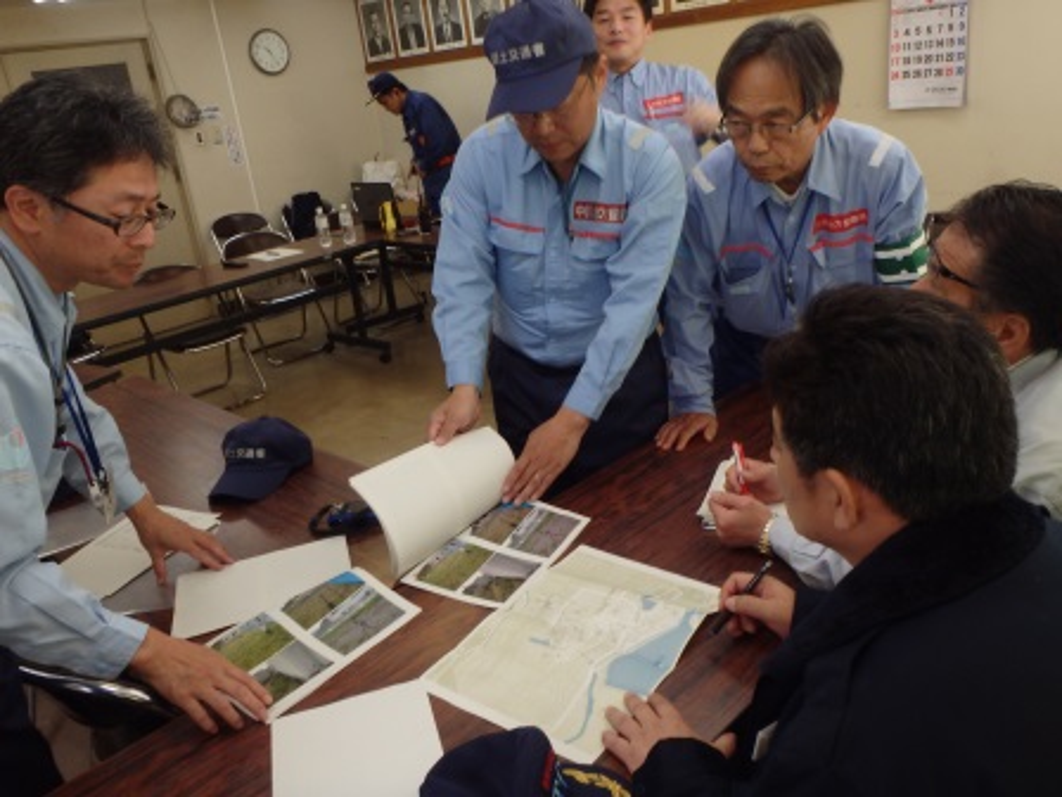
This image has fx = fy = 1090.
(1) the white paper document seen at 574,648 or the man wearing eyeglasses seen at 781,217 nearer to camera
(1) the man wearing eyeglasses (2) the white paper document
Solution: 2
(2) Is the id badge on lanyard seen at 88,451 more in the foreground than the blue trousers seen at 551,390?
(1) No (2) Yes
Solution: 2
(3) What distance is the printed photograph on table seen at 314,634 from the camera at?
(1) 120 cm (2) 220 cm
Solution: 1
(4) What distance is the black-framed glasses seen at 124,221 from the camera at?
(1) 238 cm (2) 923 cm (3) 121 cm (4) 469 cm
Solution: 3
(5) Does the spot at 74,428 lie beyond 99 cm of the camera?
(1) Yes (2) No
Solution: 1
